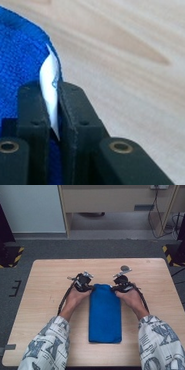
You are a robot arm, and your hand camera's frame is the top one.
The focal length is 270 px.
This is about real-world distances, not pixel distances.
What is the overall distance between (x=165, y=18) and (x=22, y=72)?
0.09m

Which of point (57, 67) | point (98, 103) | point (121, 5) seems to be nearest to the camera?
point (57, 67)

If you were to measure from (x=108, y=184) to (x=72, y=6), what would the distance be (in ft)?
0.38

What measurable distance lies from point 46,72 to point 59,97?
0.01m

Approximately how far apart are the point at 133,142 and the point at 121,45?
0.08 meters

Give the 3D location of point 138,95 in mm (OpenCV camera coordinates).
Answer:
(21, 1, 140)

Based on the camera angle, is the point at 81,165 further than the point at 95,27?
No

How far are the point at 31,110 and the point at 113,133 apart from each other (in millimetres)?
59

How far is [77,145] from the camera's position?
7.6 cm

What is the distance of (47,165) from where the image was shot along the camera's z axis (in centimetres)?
7.6

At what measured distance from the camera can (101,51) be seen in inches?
5.78

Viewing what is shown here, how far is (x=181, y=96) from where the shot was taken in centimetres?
14.2

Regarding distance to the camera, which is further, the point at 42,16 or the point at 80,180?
the point at 42,16

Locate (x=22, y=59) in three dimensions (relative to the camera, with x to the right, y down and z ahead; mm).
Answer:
(-28, -14, 108)

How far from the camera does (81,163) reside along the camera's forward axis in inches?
3.07

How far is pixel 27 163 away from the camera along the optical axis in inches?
2.41

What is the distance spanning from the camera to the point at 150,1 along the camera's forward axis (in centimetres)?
16.2

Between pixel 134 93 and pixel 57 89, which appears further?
pixel 134 93

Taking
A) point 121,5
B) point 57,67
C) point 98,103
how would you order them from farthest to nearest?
point 121,5 > point 98,103 > point 57,67

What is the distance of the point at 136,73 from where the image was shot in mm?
144

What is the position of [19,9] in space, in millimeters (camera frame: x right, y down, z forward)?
(-42, -49, 152)

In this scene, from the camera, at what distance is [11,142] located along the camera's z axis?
68 mm
